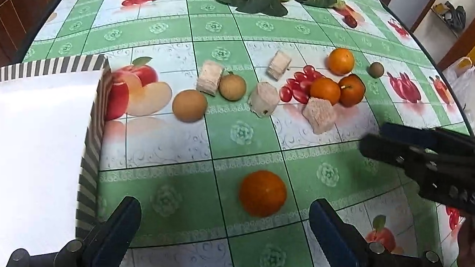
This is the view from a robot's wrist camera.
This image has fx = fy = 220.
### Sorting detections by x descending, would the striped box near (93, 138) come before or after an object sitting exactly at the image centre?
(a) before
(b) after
b

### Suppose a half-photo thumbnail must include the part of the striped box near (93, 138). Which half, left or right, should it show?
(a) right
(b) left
b

